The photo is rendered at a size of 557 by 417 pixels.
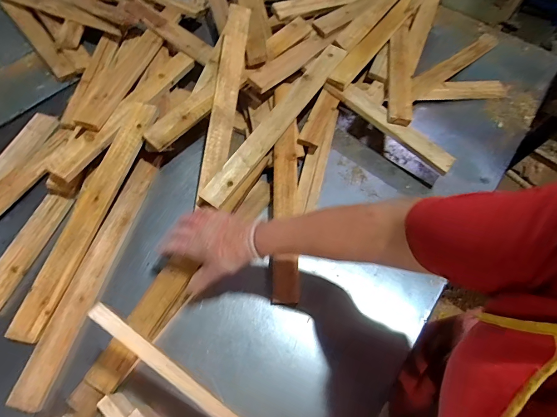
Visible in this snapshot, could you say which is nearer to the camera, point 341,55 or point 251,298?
point 251,298

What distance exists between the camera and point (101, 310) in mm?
342

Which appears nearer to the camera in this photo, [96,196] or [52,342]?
[52,342]

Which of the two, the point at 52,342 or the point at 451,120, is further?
the point at 451,120

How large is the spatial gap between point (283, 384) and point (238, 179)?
1.253 feet

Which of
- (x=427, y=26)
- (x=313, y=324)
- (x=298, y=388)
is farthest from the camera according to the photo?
(x=427, y=26)

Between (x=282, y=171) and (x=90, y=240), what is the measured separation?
408 millimetres

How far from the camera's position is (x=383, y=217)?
377mm

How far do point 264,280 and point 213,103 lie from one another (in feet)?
1.335

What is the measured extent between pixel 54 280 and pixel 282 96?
23.91 inches

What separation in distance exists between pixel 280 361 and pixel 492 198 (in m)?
0.424

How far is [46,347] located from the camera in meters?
0.525

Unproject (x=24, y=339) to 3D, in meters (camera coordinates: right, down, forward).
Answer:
(-0.428, 0.221, 0.523)

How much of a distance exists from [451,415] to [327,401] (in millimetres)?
311

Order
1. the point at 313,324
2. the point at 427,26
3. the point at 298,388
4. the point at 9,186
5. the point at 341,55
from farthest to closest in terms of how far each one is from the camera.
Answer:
1. the point at 427,26
2. the point at 341,55
3. the point at 9,186
4. the point at 313,324
5. the point at 298,388

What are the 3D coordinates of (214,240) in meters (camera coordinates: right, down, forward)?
(-0.102, 0.052, 0.494)

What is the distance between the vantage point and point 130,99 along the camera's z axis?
2.318 ft

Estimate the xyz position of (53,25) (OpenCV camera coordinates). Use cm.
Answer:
(-67.2, -54.8, 92.9)

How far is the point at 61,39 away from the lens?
0.870m

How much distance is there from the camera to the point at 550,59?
1.066m

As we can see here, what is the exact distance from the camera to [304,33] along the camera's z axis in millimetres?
836

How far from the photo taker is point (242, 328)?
56.3 centimetres

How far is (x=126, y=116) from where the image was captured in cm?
68.3
